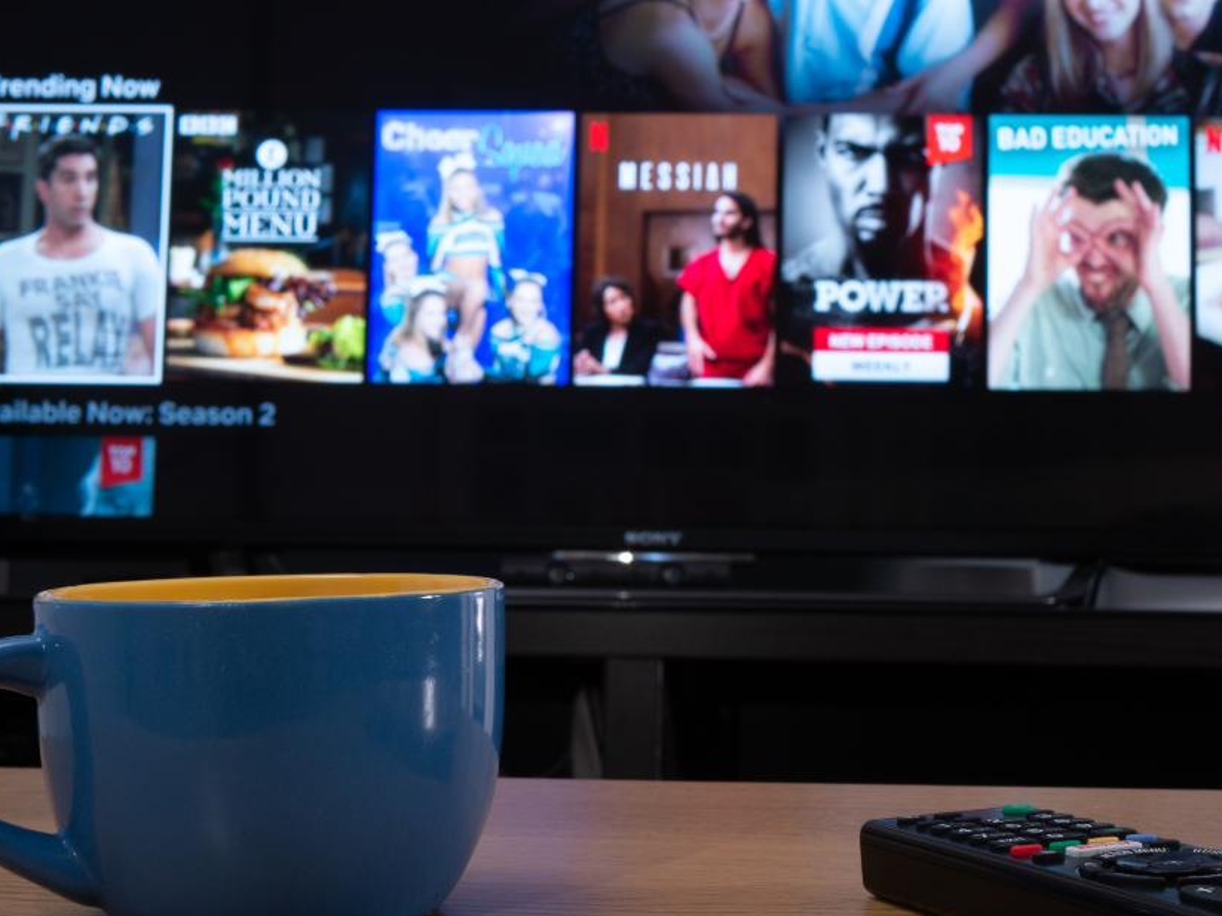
Prompt: How long is it, the mug rim?
Response: About 0.118 m, I think.

Prompt: how far is it the mug rim near x=266, y=588 to the blue ceramic mug near x=241, y=747
Response: Approximately 0.063 m.

Prompt: What's the distance to the mug rim from the camera position?
Response: The mug rim sits about 0.476 m away.

